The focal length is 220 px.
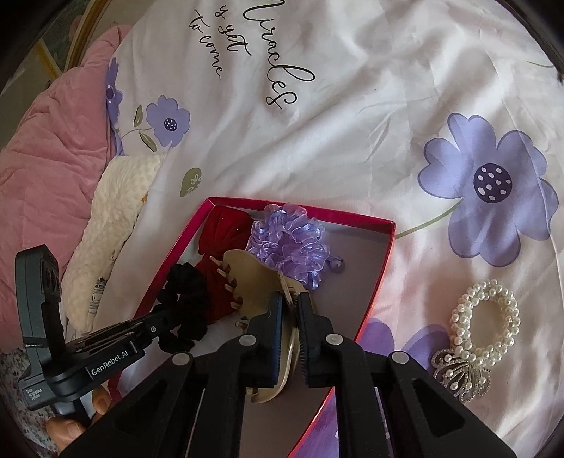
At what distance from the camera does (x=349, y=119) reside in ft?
0.663

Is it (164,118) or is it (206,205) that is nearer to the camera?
(206,205)

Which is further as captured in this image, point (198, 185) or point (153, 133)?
point (153, 133)

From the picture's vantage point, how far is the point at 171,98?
0.325m

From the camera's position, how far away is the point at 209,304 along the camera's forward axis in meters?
0.175

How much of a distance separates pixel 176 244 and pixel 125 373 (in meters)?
0.184

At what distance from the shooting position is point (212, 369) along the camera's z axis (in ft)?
0.202

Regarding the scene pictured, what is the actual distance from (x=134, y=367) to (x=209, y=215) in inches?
8.57

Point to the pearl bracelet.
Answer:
[486, 316]

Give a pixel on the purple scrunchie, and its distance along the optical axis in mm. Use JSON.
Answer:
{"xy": [288, 243], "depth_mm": 158}

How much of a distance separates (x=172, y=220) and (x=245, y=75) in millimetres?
251

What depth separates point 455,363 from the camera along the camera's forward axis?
0.091 m

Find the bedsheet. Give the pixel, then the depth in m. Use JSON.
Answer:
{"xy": [353, 141], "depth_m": 0.198}

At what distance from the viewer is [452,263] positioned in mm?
131

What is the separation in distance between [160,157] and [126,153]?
185 mm

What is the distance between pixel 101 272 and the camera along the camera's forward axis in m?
0.316

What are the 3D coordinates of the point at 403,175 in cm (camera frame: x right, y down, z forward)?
(10.3, -5.8, 16.5)

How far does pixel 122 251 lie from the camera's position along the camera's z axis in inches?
13.71

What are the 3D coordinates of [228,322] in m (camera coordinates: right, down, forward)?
(-0.050, 0.070, 0.175)

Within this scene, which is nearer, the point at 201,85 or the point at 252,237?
the point at 252,237
